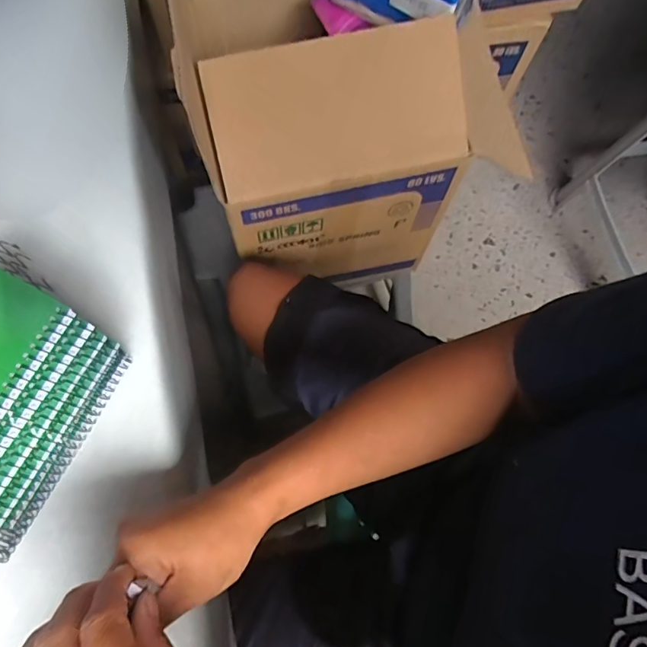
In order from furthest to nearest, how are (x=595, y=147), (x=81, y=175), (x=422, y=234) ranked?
(x=595, y=147)
(x=81, y=175)
(x=422, y=234)

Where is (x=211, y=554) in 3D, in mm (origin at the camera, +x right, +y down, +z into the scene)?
(-63, 130, 253)

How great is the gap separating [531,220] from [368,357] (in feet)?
3.372

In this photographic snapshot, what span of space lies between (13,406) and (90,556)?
0.115 m

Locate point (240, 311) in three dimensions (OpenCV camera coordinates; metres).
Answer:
(-0.095, -0.010, 0.538)

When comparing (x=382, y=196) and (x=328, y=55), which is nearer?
(x=328, y=55)

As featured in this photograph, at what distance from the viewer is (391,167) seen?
0.554 metres

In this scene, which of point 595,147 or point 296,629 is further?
point 595,147

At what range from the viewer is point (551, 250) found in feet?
4.219

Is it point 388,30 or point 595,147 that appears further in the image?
point 595,147

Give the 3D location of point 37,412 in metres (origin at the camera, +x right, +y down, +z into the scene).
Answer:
(-0.170, 0.054, 0.272)

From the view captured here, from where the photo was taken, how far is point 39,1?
0.768 meters

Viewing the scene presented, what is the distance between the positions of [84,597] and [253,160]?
0.449 m

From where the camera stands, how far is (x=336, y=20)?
0.631 m

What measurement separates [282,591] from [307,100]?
49.4 centimetres

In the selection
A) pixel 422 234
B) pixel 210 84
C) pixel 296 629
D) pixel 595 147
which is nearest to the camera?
pixel 296 629

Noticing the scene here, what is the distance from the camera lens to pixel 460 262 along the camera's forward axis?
4.204ft

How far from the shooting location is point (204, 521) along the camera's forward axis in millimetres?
260

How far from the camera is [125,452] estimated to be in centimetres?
31.9

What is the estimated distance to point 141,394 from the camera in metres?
0.335

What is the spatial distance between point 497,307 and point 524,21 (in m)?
0.593

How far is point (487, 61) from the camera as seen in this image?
96.0 cm

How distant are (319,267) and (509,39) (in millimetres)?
593
